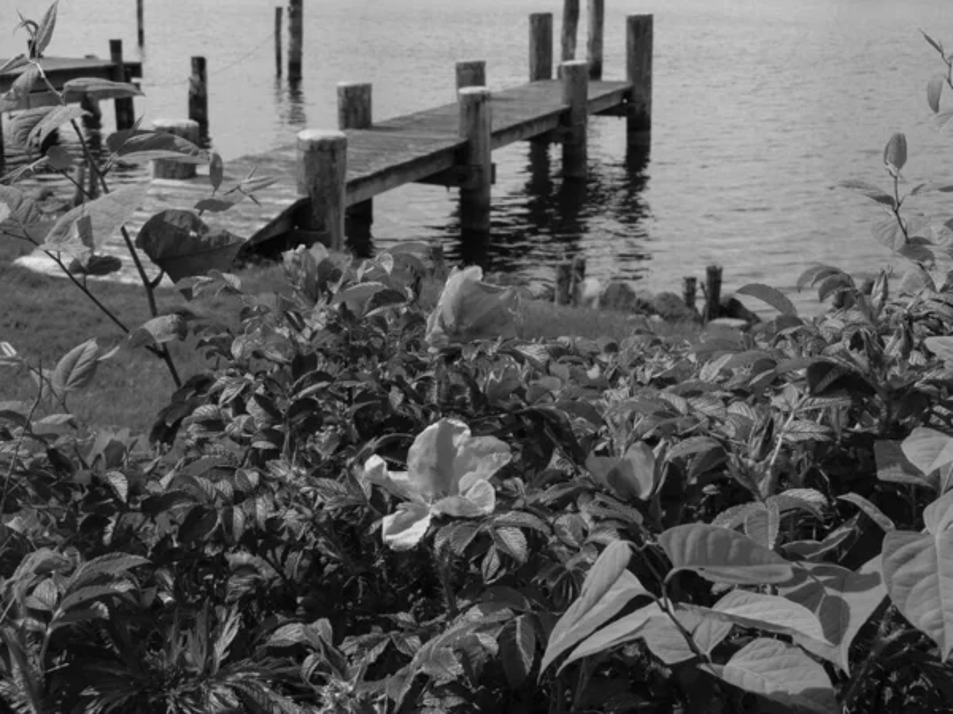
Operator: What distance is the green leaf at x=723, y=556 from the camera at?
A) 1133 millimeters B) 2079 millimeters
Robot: A
